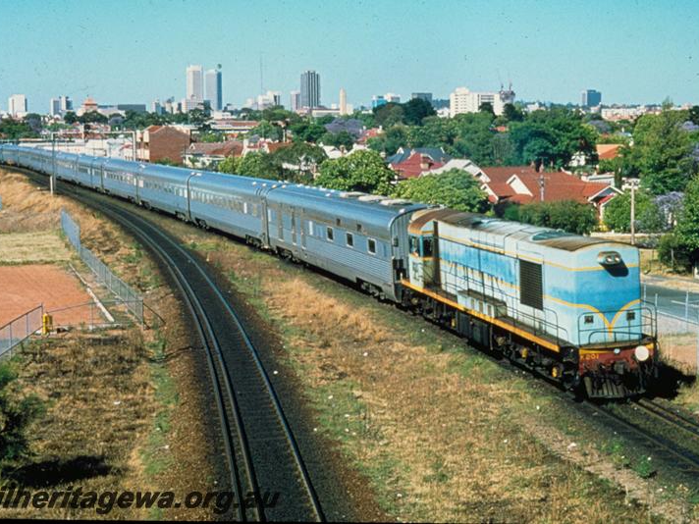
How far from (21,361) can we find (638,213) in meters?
54.7

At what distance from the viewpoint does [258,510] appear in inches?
580

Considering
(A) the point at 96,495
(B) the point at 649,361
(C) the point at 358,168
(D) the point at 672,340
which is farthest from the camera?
(C) the point at 358,168

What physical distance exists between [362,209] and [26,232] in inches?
1535

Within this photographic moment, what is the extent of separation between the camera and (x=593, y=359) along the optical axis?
19.9 meters

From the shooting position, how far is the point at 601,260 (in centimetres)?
2006

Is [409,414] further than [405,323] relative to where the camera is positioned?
No

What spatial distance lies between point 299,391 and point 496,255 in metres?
6.43

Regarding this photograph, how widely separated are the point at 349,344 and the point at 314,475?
1111 cm

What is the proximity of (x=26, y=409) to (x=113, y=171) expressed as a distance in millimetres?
56765

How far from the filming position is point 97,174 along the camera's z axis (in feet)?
256

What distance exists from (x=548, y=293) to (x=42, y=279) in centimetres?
2943

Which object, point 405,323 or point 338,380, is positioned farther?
point 405,323

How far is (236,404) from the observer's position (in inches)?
827

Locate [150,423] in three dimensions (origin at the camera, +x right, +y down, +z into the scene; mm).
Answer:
(-4695, 3814, 20740)

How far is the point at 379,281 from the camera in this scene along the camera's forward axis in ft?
102

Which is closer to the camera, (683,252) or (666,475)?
(666,475)

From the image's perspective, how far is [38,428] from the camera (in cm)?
2030

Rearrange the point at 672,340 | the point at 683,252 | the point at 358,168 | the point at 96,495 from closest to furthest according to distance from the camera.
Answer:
the point at 96,495 → the point at 672,340 → the point at 683,252 → the point at 358,168

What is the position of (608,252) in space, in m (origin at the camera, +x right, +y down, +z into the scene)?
(5.92, -0.21, 20.12)

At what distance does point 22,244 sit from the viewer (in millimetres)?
56516

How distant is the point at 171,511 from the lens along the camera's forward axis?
15220 mm

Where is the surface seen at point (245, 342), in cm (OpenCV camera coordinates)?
(-322, 252, 2732)
